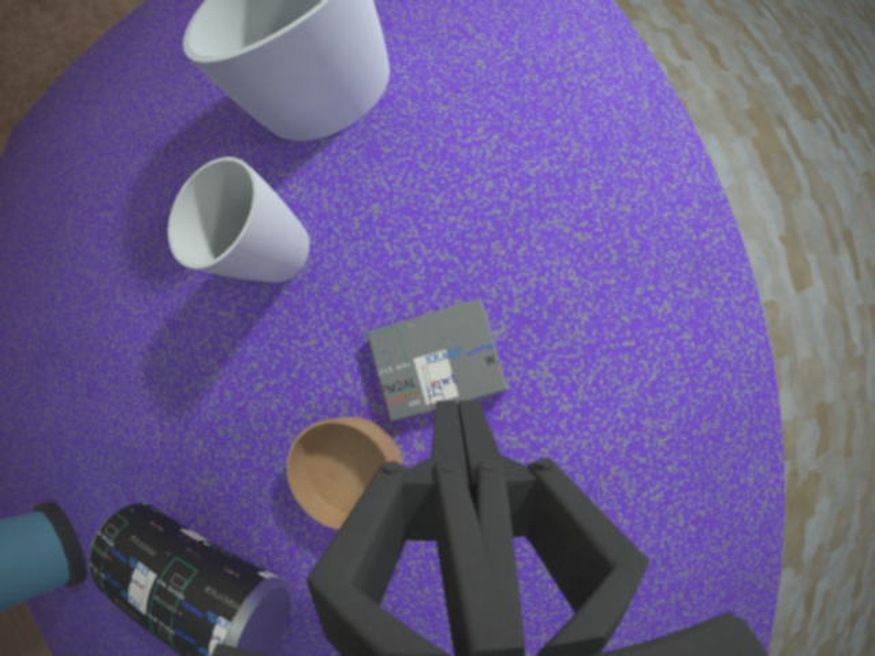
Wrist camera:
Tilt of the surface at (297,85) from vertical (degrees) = 2
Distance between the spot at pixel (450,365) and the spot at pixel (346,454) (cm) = 6.9
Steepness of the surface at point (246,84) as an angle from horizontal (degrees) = 89
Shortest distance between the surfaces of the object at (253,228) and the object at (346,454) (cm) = 7.5
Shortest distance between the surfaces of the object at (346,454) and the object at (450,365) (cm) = 0.8
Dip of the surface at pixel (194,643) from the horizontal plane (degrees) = 12
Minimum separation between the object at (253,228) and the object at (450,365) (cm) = 5.4
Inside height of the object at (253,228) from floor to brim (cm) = 6.2
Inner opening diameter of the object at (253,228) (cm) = 4.8
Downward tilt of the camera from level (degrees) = 81
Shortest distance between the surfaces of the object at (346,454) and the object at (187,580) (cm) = 4.8
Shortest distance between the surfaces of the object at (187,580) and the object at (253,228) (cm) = 14.7
